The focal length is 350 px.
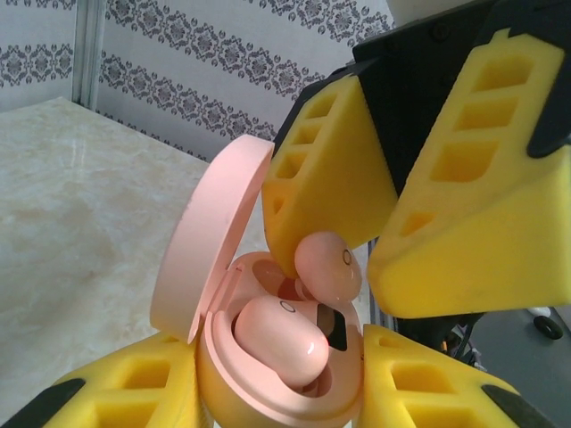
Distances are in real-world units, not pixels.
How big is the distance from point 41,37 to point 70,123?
0.159 m

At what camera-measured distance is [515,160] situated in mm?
61

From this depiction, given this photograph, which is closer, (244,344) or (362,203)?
(244,344)

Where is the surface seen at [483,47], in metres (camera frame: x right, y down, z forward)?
(0.048, -0.040, 0.082)

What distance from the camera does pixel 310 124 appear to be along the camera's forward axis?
0.374 ft

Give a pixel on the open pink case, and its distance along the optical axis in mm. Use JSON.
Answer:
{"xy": [214, 241], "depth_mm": 72}

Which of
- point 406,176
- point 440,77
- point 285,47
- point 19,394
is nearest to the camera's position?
point 440,77

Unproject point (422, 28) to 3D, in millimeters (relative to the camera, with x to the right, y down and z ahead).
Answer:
(45, -59, 110)

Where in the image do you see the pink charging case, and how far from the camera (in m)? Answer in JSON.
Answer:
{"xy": [285, 405], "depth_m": 0.069}

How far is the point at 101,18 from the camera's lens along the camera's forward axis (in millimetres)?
709

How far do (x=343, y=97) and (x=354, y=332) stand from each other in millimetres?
70

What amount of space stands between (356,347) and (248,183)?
4.7 centimetres

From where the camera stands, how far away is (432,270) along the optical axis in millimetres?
67

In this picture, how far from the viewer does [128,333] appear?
14.28 inches

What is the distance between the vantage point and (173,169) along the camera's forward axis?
2.163ft

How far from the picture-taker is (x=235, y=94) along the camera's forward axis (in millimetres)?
731

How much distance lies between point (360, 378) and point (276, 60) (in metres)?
0.697

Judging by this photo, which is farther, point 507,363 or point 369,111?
point 507,363

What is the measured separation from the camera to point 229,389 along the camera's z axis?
0.070 meters
